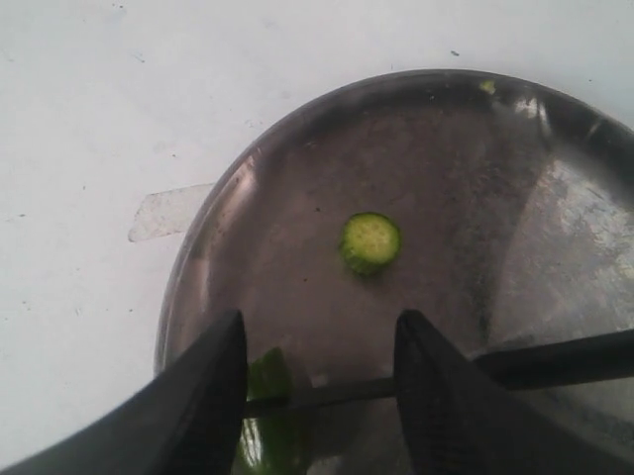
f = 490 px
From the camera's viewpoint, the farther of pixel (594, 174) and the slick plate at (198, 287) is pixel (594, 174).
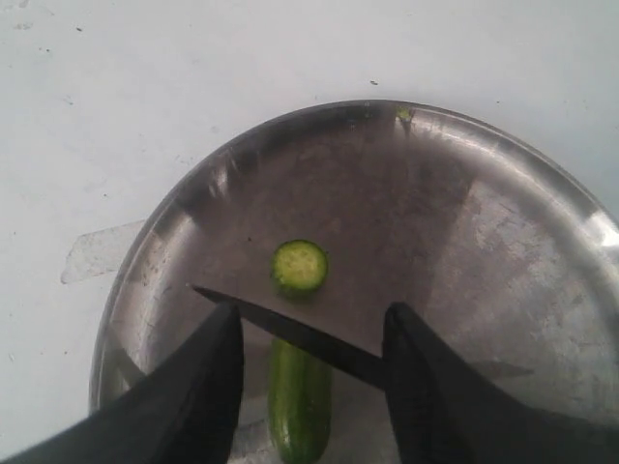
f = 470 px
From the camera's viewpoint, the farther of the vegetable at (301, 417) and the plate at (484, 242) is the plate.
